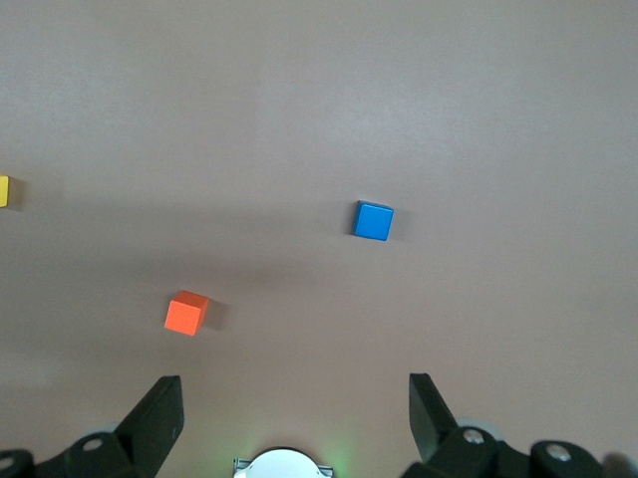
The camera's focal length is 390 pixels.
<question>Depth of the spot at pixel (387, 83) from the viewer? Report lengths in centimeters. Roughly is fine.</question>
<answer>59 cm</answer>
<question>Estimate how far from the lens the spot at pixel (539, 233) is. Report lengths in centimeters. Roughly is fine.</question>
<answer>63 cm</answer>
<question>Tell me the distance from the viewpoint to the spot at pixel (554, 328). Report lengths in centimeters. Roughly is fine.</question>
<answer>67 cm</answer>
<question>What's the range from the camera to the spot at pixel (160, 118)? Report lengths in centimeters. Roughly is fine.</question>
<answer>59 cm</answer>
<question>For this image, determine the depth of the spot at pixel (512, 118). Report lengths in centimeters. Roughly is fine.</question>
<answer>60 cm</answer>
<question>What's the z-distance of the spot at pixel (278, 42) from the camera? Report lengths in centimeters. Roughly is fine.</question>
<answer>57 cm</answer>
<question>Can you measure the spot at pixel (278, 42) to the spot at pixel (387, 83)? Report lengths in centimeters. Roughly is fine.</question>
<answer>17 cm</answer>
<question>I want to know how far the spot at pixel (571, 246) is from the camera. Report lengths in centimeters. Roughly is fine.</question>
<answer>64 cm</answer>
